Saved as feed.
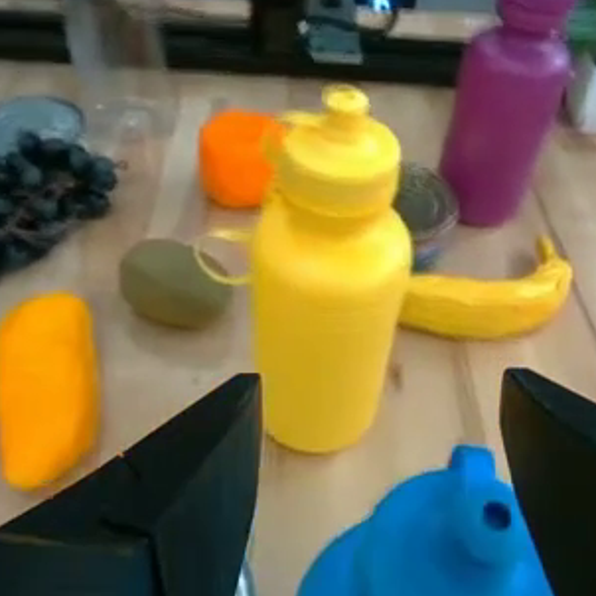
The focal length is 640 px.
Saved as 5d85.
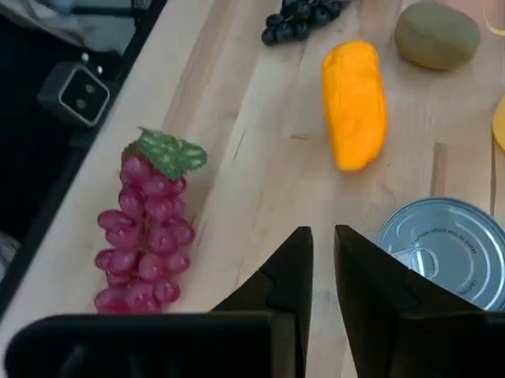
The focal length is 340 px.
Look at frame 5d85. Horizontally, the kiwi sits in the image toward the right.
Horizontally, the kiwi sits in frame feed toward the left.
